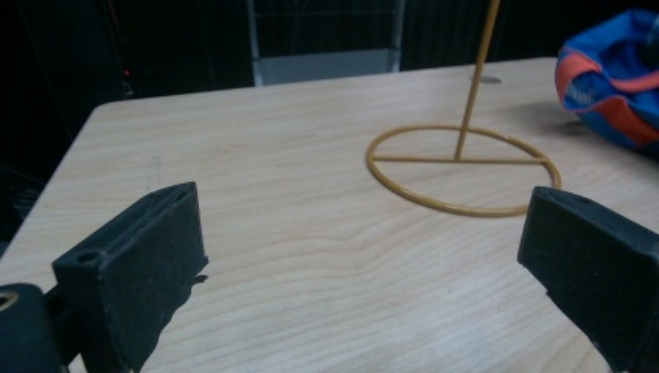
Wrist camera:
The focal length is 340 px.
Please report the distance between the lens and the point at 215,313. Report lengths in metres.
I'd estimate 0.167 m.

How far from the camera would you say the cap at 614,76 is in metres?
I'd estimate 0.345 m.

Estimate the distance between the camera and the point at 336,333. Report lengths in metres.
I'd say 0.157 m.

